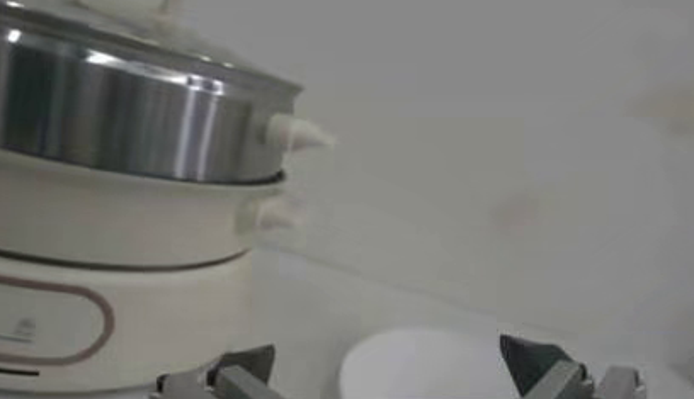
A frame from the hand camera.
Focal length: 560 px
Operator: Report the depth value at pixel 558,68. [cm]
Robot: 68.7 centimeters
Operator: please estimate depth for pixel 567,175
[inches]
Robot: 27.7 inches
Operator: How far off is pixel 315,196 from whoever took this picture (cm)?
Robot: 74.1 centimeters
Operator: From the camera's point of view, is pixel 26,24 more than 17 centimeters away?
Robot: yep
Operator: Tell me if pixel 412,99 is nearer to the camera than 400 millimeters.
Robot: nope
